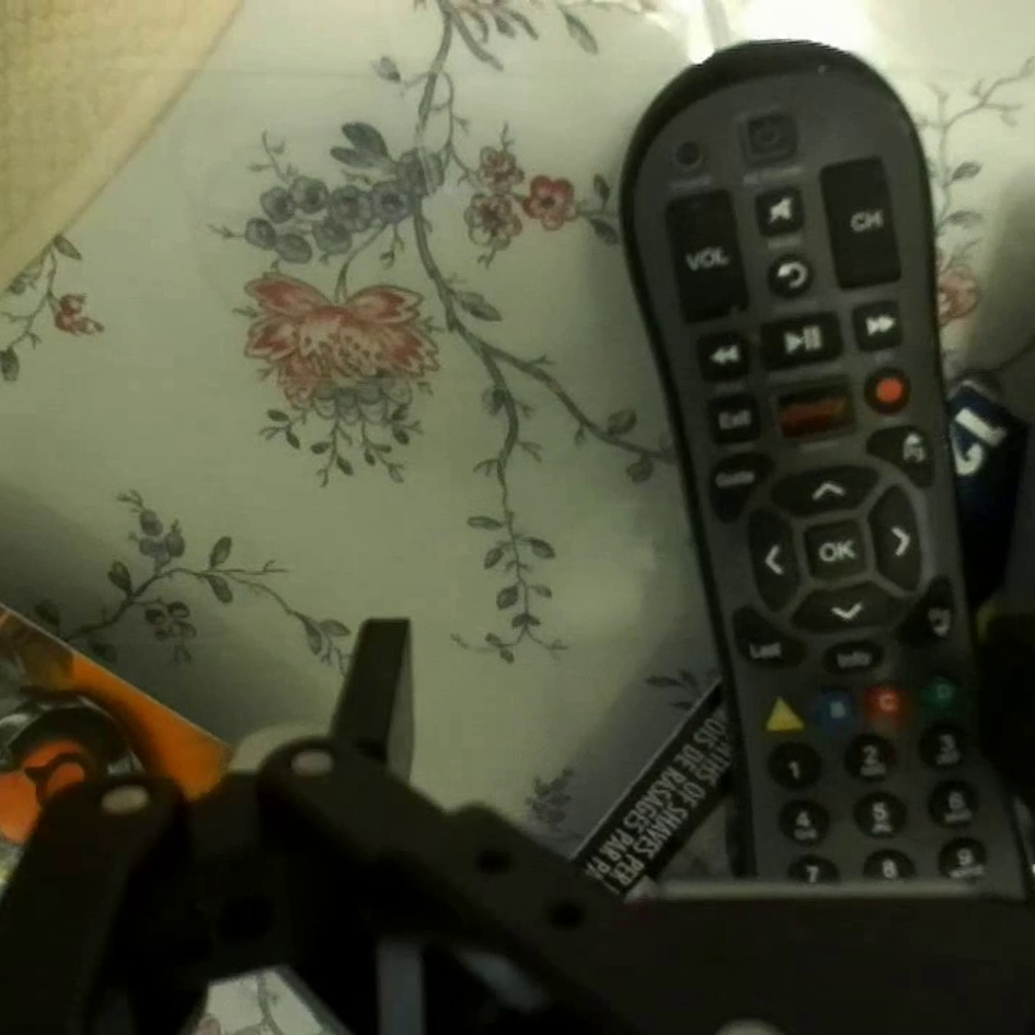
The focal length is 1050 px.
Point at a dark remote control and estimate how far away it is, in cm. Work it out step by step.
Location: (774, 170)
Edges: (688, 497), (950, 460)
Apparent size = √((950 - 688)² + (497 - 460)²) = 265 px
Actual size ≈ 4.4 cm
Depth = focal length · actual size / apparent size = 1050 · 4.4 / 265 = 17.4 cm
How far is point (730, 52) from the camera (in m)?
0.177
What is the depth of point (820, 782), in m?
0.193
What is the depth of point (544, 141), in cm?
20.1
